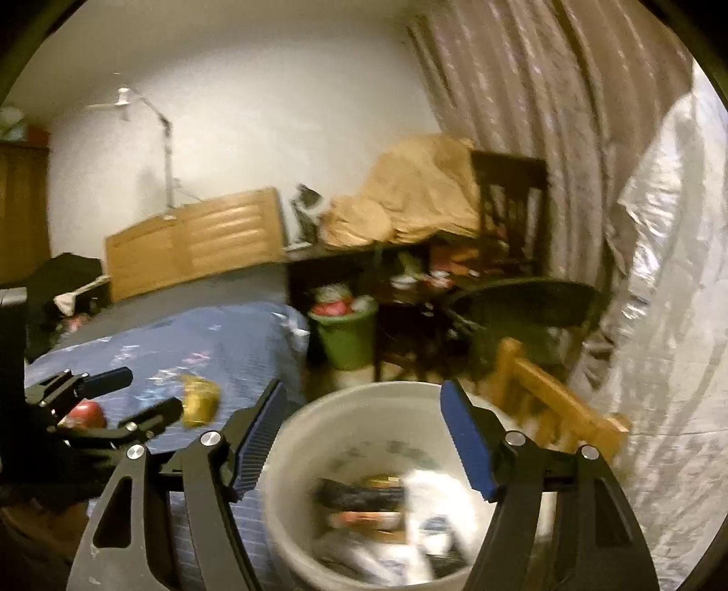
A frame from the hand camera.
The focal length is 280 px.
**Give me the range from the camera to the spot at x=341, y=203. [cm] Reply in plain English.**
From where the picture was taken, the spot at x=341, y=203 is about 163.2 cm away.

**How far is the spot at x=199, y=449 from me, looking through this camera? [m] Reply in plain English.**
The z-distance from the camera to the spot at x=199, y=449 is 0.066 m.

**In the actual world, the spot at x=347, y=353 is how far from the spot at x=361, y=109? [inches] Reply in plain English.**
The spot at x=347, y=353 and the spot at x=361, y=109 are 69.4 in apart.

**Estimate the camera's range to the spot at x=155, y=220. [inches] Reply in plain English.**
From where the picture was taken, the spot at x=155, y=220 is about 61.3 in away.

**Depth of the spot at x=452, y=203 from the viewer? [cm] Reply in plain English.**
The spot at x=452, y=203 has a depth from the camera of 122.6 cm.

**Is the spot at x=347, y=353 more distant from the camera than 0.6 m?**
yes

